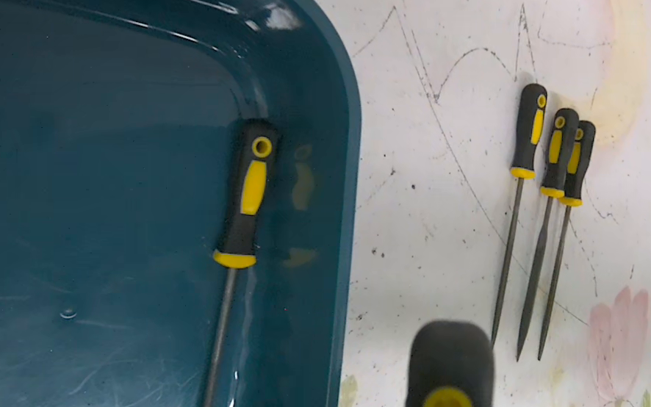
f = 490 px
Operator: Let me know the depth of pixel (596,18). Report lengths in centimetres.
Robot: Roughly 35.5 cm
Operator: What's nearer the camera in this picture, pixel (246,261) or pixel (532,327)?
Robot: Pixel (246,261)
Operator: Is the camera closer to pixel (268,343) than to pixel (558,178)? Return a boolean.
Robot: True
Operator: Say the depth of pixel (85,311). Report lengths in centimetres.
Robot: Roughly 22.2 cm
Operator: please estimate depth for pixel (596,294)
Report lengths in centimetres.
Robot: Roughly 38.6 cm
